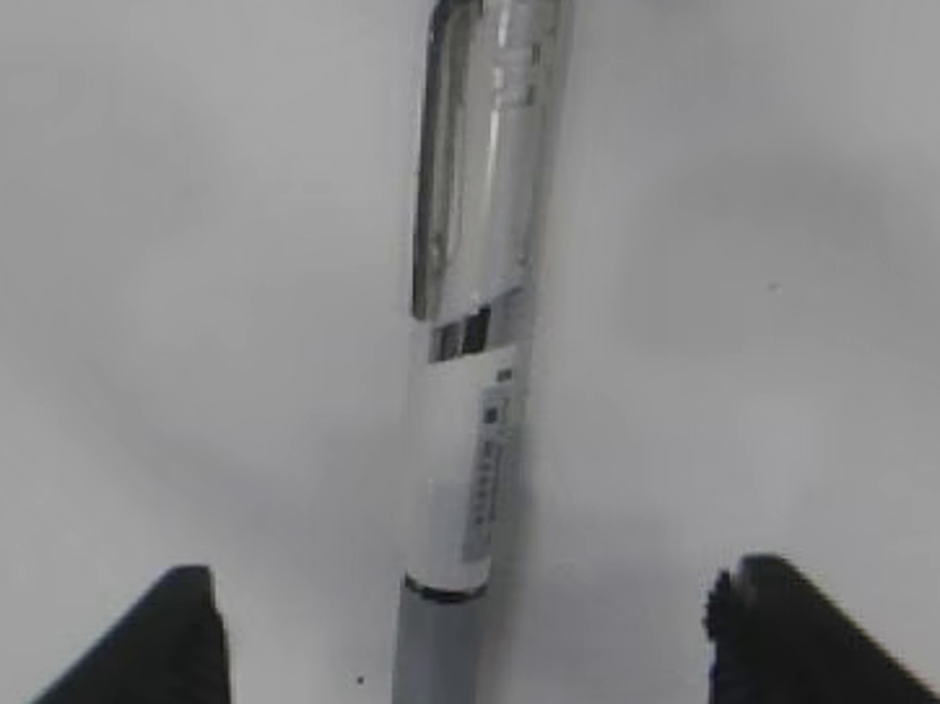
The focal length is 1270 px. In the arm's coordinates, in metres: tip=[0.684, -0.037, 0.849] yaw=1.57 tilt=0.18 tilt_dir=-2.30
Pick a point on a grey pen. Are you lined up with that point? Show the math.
Grey pen: pixel (489, 74)
Where the gripper would land: (505, 404)
Error right in the image ≈ -0.003 m
Error up in the image ≈ 0.043 m
Image right, in the arm's axes = (cos(yaw), sin(yaw)) = (cos(1.57), sin(1.57)) = (0.001, 1.000)
Image up, in the arm's axes = (-sin(yaw), cos(yaw)) = (-1.000, 0.001)
Move = error right × image right + error up × image up = -0.003 × (0.001, 1.000) + 0.043 × (-1.000, 0.001) = (-0.043, -0.003) m
Goal = tip + move = (0.684, -0.037) + (-0.043, -0.003) = (0.641, -0.040) m
Distance to move = √((-0.043)² + (-0.003)²) = 0.043 m
Lined up (within 0.02 m)? 0.043 ≥ 0.02, so no
